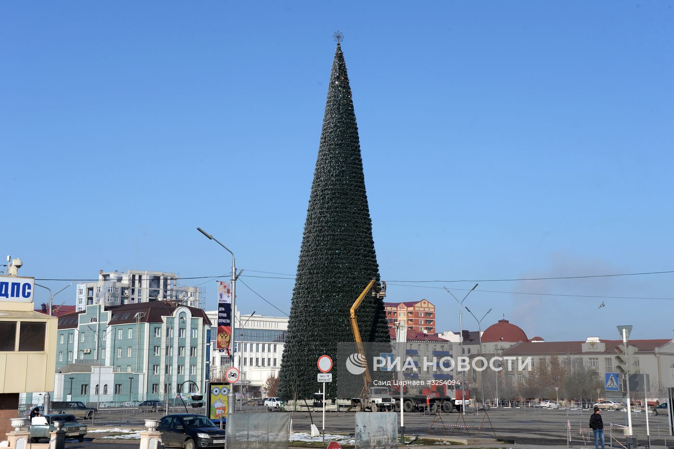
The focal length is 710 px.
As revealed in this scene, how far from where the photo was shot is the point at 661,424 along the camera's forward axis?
4497cm

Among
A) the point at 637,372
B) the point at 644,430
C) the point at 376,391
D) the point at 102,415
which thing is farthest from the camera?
the point at 102,415

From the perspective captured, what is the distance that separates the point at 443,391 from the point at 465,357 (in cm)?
1640

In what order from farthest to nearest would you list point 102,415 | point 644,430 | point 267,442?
point 102,415
point 644,430
point 267,442

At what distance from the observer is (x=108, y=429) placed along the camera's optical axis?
37.8 meters

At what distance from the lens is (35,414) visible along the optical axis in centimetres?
3441

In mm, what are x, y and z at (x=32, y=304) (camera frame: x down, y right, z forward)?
(2663, -10133, 23672)

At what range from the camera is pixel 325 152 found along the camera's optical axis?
59531mm

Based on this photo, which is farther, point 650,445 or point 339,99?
point 339,99

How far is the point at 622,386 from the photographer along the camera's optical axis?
73.5 feet

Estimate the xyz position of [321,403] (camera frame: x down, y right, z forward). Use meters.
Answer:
(13.65, -1.19, 54.38)

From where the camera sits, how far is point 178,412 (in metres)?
66.7

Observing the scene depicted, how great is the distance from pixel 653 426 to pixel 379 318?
74.3 feet

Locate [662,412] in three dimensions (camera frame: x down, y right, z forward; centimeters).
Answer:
(1753, 3041, 6662)

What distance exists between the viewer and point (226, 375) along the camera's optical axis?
29.2 metres

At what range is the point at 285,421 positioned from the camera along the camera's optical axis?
18297mm

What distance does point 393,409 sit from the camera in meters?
50.0

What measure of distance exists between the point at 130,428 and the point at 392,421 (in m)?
22.6

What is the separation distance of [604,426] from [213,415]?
22856mm

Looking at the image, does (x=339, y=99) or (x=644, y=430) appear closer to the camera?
(x=644, y=430)

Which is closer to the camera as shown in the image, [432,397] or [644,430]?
[644,430]

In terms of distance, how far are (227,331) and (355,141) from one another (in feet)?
89.9

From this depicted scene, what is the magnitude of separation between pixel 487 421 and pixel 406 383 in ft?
98.1
